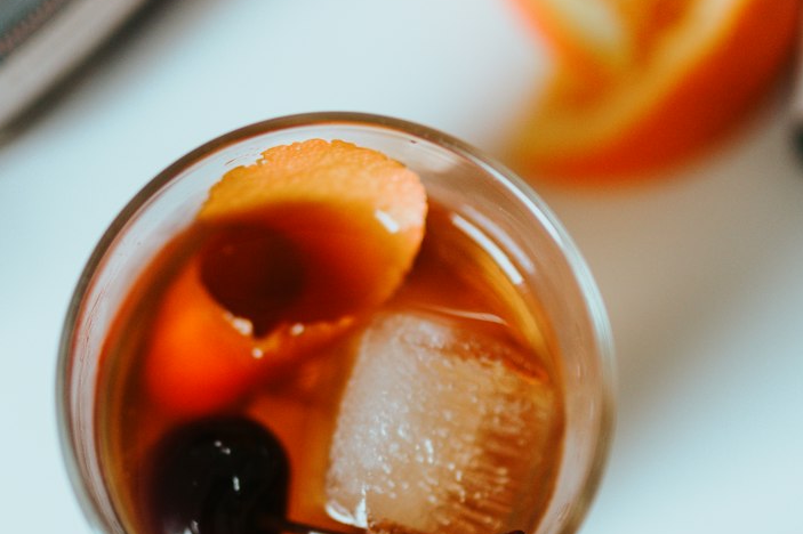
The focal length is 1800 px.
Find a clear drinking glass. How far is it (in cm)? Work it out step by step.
Position in the image: (495, 242)
Edge pixels: (69, 453), (608, 324)
Span in pixels = √((608 - 69)² + (453 - 324)²) = 554 px
Real span ≈ 8.6 cm
Depth = focal length · real span / span in pixels = 1800 · 8.6 / 554 = 27.9 cm
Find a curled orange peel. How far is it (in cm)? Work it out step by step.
Position in the image: (289, 269)
Edge pixels: (152, 396), (395, 160)
Span in pixels = √((395 - 152)² + (396 - 160)²) = 339 px
Real span ≈ 5.4 cm
Depth = focal length · real span / span in pixels = 1800 · 5.4 / 339 = 28.7 cm
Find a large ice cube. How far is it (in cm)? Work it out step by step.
Position in the image: (441, 430)
Edge pixels: (364, 526), (515, 338)
Span in pixels = √((515 - 364)² + (526 - 338)²) = 241 px
Real span ≈ 3.8 cm
Depth = focal length · real span / span in pixels = 1800 · 3.8 / 241 = 28.4 cm
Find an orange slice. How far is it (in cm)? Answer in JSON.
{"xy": [688, 49], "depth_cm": 30.4}
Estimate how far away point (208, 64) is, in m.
0.328
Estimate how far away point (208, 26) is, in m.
0.328
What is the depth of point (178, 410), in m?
0.290
